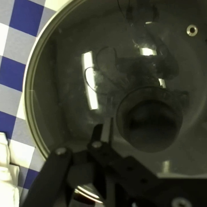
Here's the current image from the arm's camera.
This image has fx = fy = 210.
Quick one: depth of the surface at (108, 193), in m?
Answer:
Maybe 0.103 meters.
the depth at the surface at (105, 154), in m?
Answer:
Estimated at 0.111 meters.
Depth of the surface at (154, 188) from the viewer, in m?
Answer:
Its depth is about 0.080 meters.
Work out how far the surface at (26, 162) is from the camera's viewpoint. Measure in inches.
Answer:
It's roughly 14.7 inches from the lens.
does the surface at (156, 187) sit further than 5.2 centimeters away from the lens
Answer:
Yes
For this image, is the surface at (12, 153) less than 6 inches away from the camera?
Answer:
No
